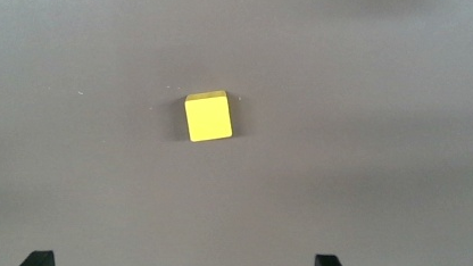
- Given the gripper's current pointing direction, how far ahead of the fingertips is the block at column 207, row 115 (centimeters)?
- 35.2 centimeters
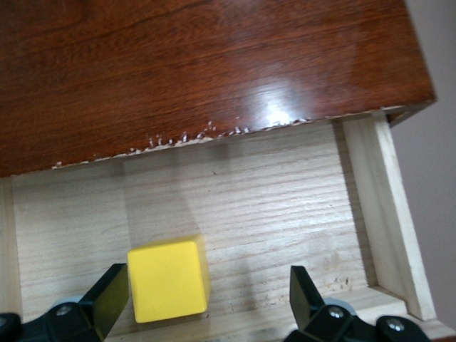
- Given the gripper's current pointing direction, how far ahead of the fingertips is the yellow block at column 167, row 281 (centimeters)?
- 2.3 centimeters
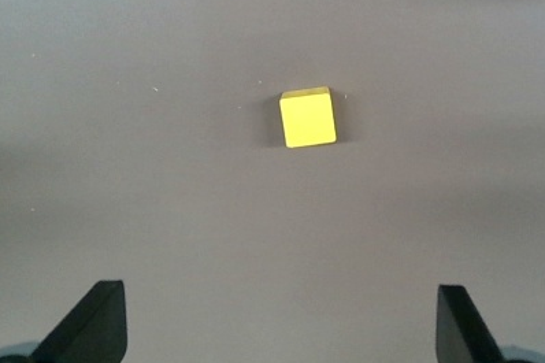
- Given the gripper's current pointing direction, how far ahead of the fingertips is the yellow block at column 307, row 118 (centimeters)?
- 35.6 centimeters
